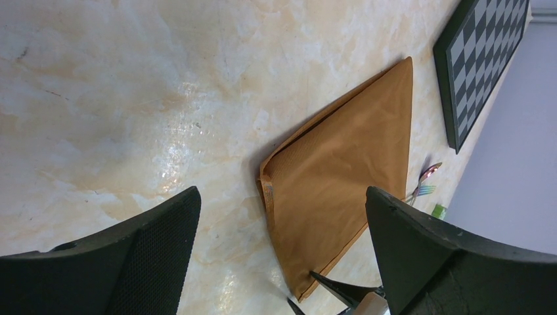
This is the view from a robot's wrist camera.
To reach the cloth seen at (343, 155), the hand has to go right.
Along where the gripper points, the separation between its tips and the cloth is 12.0 cm.
